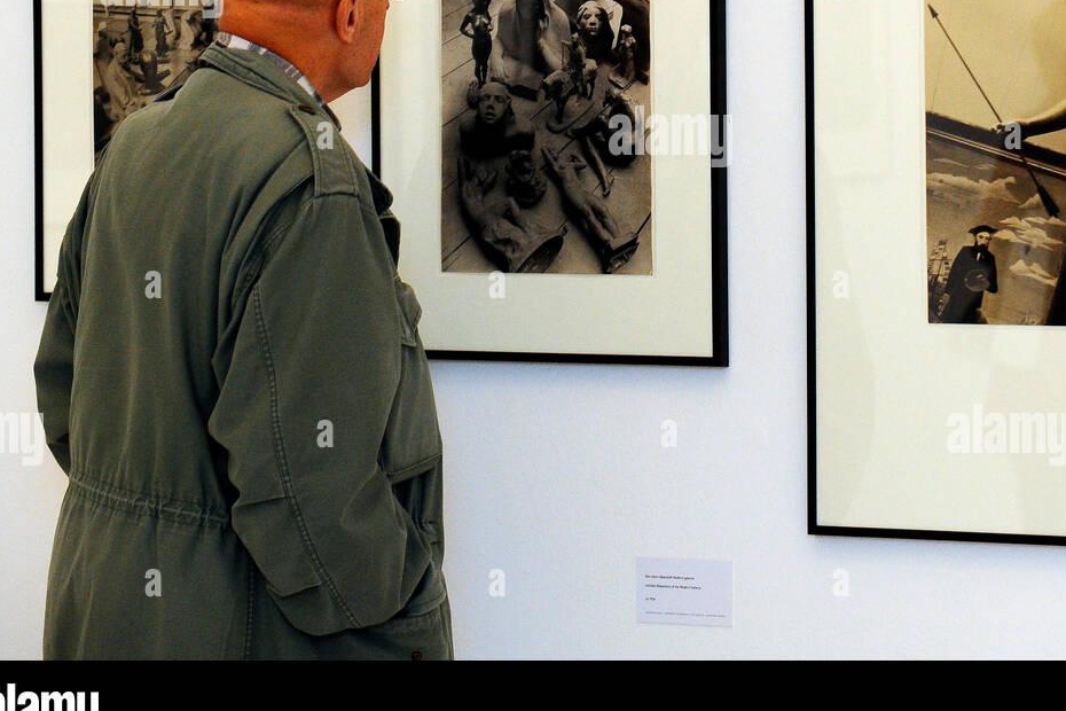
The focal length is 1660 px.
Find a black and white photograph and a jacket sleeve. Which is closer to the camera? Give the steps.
Black and white photograph: pixel (559, 112), depth ≈ 208.8 cm
Jacket sleeve: pixel (319, 421), depth ≈ 162.4 cm
Compare the depths: 162.4 < 208.8
Closer to the camera: jacket sleeve
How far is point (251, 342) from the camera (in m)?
1.629
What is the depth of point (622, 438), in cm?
211.6
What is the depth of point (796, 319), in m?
2.074
